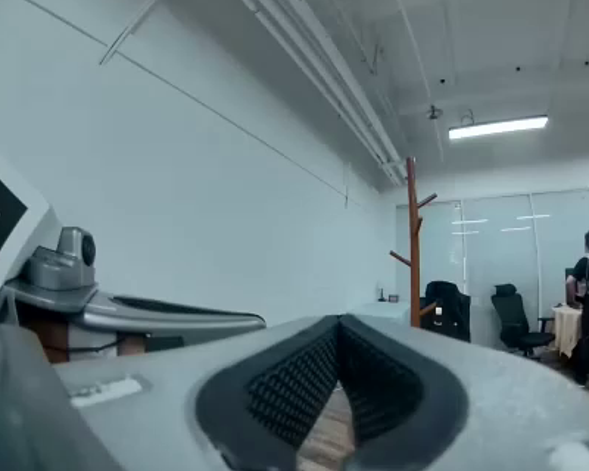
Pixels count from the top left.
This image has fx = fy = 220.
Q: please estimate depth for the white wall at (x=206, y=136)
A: Approximately 1.28 m
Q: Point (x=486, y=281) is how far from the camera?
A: Approximately 2.54 m
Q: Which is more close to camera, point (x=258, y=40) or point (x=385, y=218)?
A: Point (x=258, y=40)
